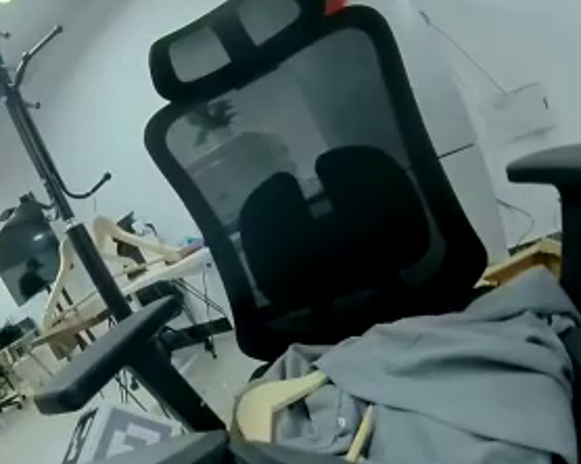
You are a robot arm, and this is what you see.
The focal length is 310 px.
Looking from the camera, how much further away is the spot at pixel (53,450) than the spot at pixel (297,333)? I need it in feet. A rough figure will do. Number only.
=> 3
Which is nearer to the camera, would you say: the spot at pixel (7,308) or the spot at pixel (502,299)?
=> spot at pixel (502,299)
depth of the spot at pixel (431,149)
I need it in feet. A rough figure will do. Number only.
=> 2
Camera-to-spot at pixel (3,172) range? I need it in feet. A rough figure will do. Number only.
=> 8
